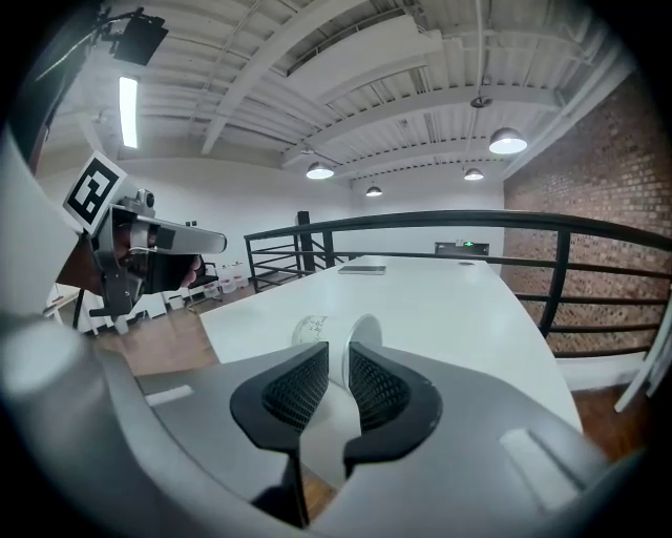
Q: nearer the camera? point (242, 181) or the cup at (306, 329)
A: cup at (306, 329)
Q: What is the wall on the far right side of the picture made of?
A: Brick
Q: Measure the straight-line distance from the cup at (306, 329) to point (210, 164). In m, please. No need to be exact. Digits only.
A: 4.0
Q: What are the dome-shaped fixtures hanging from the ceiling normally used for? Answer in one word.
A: Lighting
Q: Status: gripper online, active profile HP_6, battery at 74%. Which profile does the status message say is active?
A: HP_6
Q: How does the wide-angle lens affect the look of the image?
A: It bends straight lines into curves and leaves dark, rounded corners.
